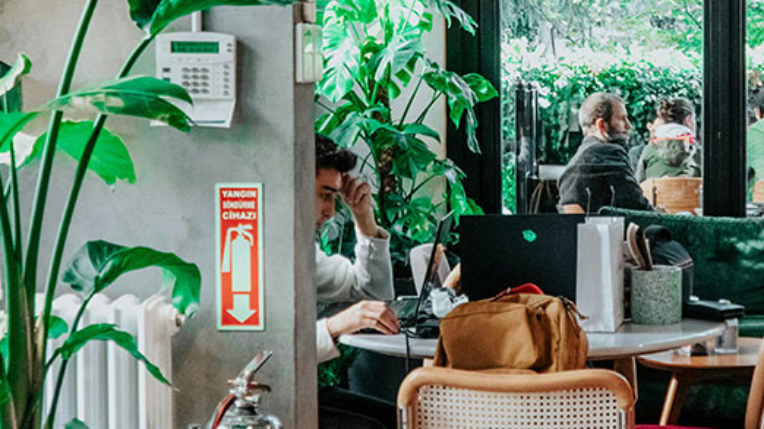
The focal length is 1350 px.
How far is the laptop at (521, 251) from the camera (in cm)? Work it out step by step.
Edge pixels: (459, 257), (577, 257)
True size ~ 32.6 cm
Size in the image = 577 - 459 = 118 px
Depth = focal length * true size / size in the image = 1350 * 32.6 / 118 = 373.0 cm
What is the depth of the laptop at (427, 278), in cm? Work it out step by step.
Edge pixels: (446, 214), (413, 327)
True size ~ 33.9 cm
Size in the image = sqrt((446 - 413)**2 + (327 - 214)**2) = 118 px
Depth = focal length * true size / size in the image = 1350 * 33.9 / 118 = 387.8 cm
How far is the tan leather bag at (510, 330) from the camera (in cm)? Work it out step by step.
Edge pixels: (438, 327), (584, 331)
True size ~ 32.9 cm
Size in the image = sqrt((584 - 438)**2 + (331 - 327)**2) = 146 px
Depth = focal length * true size / size in the image = 1350 * 32.9 / 146 = 304.2 cm
